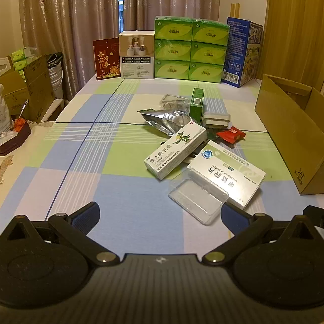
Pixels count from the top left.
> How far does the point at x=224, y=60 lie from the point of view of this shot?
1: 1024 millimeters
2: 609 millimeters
2
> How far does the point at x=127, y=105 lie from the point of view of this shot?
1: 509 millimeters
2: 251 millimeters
1
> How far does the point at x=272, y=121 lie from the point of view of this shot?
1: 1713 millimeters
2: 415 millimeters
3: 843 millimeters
2
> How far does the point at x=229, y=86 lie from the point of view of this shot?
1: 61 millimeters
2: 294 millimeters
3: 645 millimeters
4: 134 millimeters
3
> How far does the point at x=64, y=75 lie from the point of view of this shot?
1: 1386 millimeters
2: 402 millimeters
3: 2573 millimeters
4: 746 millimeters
1
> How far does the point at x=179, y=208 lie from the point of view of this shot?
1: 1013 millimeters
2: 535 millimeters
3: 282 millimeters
3
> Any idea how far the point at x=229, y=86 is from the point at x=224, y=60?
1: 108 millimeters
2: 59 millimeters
1
